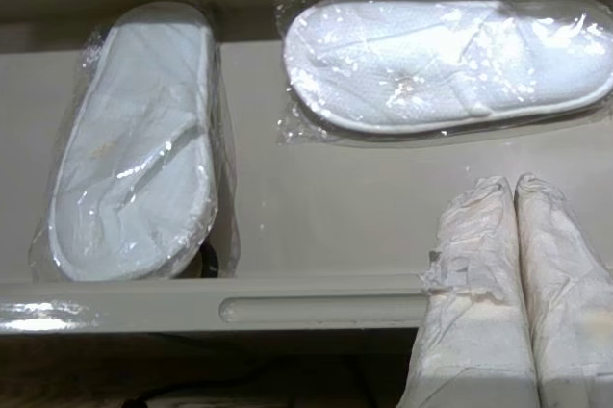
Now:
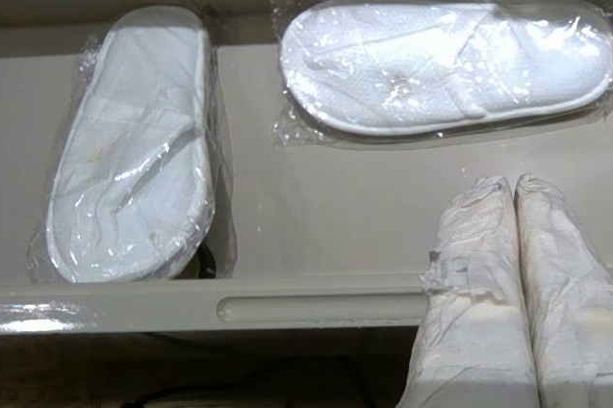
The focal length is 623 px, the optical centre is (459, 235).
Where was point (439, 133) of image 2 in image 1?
[443, 131]
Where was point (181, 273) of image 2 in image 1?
[183, 272]
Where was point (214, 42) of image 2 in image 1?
[217, 39]
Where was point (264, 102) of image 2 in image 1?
[267, 99]
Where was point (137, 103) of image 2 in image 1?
[140, 100]
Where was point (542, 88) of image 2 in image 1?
[547, 86]
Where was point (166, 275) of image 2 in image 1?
[168, 274]
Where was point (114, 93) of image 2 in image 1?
[117, 90]
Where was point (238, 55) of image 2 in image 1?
[241, 52]
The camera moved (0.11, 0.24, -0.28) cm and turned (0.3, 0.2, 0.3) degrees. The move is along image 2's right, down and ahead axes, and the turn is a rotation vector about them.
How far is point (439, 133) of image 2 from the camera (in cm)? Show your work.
Same point in image 1: (443, 131)
Lens distortion: small
Without the rotation = (443, 131) rotated by (-0.3, -0.2, -0.3) degrees = (440, 134)
Disparity in x = 440 - 439 = 1 px, too small to triangulate
Depth: about 52.4 cm
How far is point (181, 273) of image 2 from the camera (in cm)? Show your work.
Same point in image 1: (183, 272)
Lens distortion: small
Without the rotation = (183, 272) rotated by (-0.3, -0.2, -0.3) degrees = (181, 277)
Disparity in y = 277 - 273 = 4 px, too small to triangulate
Depth: about 45.8 cm
